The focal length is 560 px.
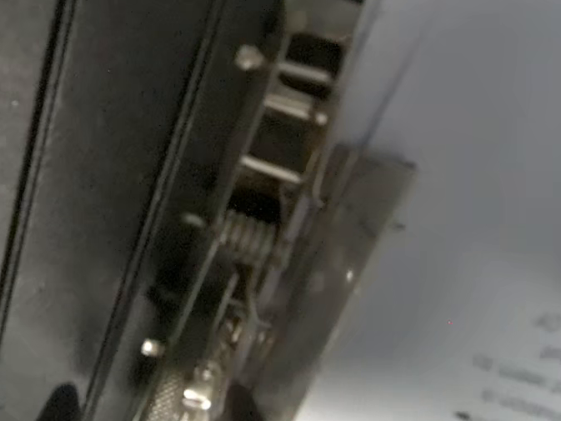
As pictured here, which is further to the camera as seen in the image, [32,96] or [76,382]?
[76,382]

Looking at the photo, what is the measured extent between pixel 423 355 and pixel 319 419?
2.1 centimetres

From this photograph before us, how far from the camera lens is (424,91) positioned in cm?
8.2

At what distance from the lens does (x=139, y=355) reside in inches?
3.98

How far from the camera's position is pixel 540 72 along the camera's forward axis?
0.083 m

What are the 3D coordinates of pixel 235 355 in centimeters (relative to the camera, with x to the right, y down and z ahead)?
(-0.9, 2.2, 10.0)

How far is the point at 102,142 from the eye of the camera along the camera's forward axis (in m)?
0.079

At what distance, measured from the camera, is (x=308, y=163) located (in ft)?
0.278

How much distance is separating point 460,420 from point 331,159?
0.055 metres

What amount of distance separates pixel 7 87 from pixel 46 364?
0.050 m

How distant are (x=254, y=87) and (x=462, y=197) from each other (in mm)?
35

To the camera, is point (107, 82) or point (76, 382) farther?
point (76, 382)

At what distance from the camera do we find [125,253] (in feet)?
0.295

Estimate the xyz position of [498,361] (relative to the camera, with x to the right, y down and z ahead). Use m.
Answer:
(0.034, 0.022, 0.110)

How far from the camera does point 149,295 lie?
9.5cm

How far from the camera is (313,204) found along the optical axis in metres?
0.088

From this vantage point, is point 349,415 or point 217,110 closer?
point 217,110

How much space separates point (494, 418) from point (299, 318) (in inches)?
1.62

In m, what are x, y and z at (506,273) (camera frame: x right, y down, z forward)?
(0.033, 0.008, 0.100)

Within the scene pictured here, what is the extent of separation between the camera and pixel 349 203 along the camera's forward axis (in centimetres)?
8.9
